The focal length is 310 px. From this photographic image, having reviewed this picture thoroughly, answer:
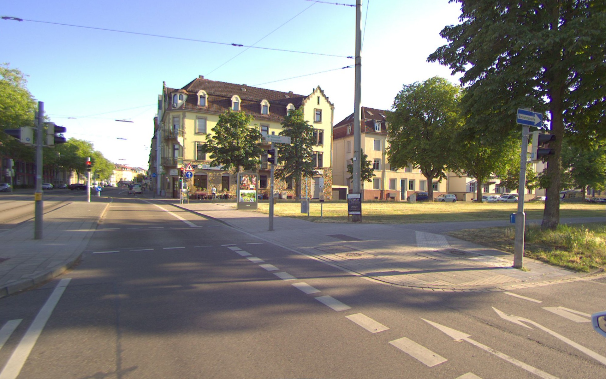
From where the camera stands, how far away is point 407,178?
191 feet

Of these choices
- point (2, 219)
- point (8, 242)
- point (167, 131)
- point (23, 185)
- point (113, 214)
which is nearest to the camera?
point (8, 242)

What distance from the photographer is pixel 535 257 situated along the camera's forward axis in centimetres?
767

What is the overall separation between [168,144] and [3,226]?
109 feet

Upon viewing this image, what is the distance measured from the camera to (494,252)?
8255 mm

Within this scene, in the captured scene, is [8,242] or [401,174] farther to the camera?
[401,174]

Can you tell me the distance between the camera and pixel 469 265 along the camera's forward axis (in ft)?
22.6

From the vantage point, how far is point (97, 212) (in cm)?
1563

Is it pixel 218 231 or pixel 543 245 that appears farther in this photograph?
pixel 218 231

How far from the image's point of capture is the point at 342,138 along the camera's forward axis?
5952 cm

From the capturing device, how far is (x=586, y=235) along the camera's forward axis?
1037 centimetres

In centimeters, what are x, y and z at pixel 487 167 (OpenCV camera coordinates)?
(2530, -320, 4319)

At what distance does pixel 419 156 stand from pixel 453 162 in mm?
3999

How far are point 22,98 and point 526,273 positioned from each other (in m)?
60.4

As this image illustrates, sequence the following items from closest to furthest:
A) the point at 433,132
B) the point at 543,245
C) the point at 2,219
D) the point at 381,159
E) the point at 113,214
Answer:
1. the point at 543,245
2. the point at 2,219
3. the point at 113,214
4. the point at 433,132
5. the point at 381,159

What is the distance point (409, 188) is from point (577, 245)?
51767mm

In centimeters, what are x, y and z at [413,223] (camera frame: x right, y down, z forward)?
(486, 138, 1395)

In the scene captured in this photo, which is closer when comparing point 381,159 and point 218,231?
point 218,231

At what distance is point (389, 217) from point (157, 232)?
11744 millimetres

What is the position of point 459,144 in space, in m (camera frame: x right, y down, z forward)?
(6.52, -1.92, 13.14)

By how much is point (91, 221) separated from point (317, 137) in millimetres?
44297

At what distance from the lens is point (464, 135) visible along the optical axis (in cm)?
1314

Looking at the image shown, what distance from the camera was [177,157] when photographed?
136 ft
